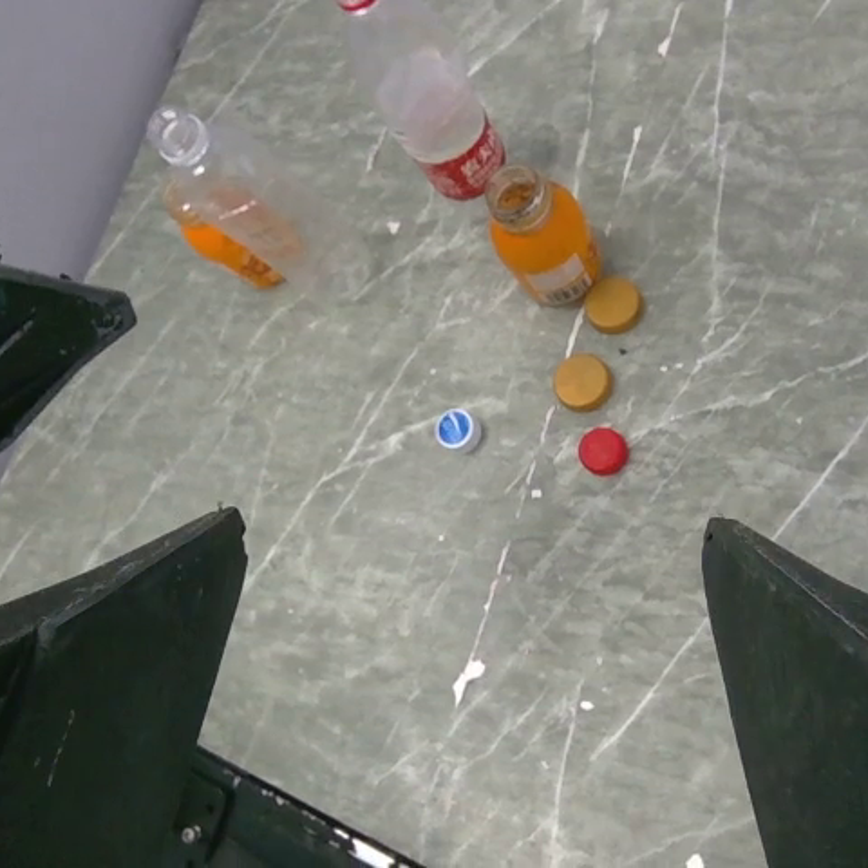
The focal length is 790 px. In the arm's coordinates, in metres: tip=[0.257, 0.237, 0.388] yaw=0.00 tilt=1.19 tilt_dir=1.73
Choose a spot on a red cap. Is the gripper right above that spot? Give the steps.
Red cap: pixel (604, 447)
Going straight down, the gripper lands at: (721, 623)
Gap right in the picture ≈ -0.065 m
Gap up in the picture ≈ 0.116 m
Picture right, in the arm's axes = (cos(yaw), sin(yaw)) = (cos(0.00), sin(0.00)) = (1.000, 0.000)
Picture up, in the arm's axes = (-sin(yaw), cos(yaw)) = (0.000, 1.000)
Move = gap right · picture right + gap up · picture up = -0.065 · (1.000, 0.000) + 0.116 · (0.000, 1.000) = (-0.065, 0.116) m
Goal = tip + move = (0.257, 0.237) + (-0.065, 0.116) = (0.192, 0.353) m
Distance to move = √((-0.065)² + 0.116²) = 0.133 m
Lined up (within 0.02 m)? 0.133 ≥ 0.02, so no
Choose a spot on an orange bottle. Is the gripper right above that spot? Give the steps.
Orange bottle: pixel (539, 230)
Going straight down, the gripper lands at: (721, 623)
Gap right in the picture ≈ -0.078 m
Gap up in the picture ≈ 0.236 m
Picture right, in the arm's axes = (cos(yaw), sin(yaw)) = (cos(0.00), sin(0.00)) = (1.000, 0.000)
Picture up, in the arm's axes = (-sin(yaw), cos(yaw)) = (0.000, 1.000)
Move = gap right · picture right + gap up · picture up = -0.078 · (1.000, 0.000) + 0.236 · (0.000, 1.000) = (-0.078, 0.236) m
Goal = tip + move = (0.257, 0.237) + (-0.078, 0.236) = (0.179, 0.473) m
Distance to move = √((-0.078)² + 0.236²) = 0.249 m
Lined up (within 0.02 m)? 0.249 ≥ 0.02, so no
